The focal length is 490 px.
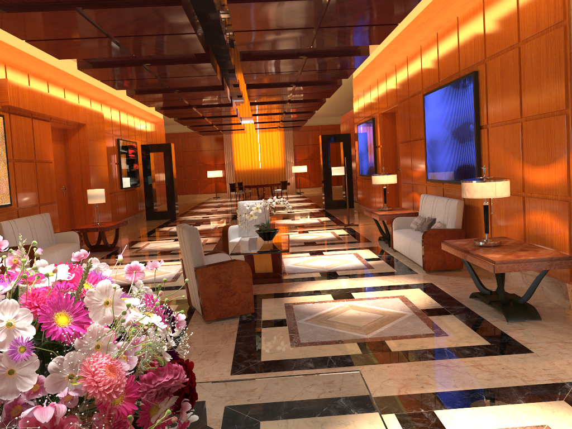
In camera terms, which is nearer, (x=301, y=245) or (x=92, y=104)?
(x=301, y=245)

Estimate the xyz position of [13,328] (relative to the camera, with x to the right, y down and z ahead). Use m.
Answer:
(-0.44, 0.22, 0.80)

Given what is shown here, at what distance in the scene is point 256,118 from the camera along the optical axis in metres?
17.7

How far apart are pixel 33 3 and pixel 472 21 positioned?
17.0 feet

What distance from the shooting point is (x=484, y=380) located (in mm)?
3326

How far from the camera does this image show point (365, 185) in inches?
542

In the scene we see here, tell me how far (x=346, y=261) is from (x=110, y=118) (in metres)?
8.91

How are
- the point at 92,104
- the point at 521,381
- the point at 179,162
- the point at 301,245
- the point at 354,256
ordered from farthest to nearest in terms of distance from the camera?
the point at 179,162 > the point at 92,104 > the point at 301,245 > the point at 354,256 > the point at 521,381

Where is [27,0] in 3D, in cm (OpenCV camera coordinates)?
(-268, -201, 514)

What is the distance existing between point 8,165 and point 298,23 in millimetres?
5173

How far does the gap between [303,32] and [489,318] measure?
4.21 metres

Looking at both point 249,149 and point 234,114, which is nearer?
point 234,114

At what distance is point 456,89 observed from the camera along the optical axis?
6871 millimetres

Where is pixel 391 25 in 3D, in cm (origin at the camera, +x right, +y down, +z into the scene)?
(139, -222, 650)

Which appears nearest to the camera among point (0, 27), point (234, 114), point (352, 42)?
point (0, 27)

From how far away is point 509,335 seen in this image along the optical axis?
4137 millimetres

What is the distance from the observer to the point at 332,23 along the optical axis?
624 centimetres

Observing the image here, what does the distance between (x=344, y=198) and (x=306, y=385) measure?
15.2 meters

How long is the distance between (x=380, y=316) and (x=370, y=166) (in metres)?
8.21

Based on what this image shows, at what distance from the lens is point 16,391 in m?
0.79

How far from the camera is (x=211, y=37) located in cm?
989

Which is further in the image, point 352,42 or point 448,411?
point 352,42

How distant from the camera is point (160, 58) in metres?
8.02
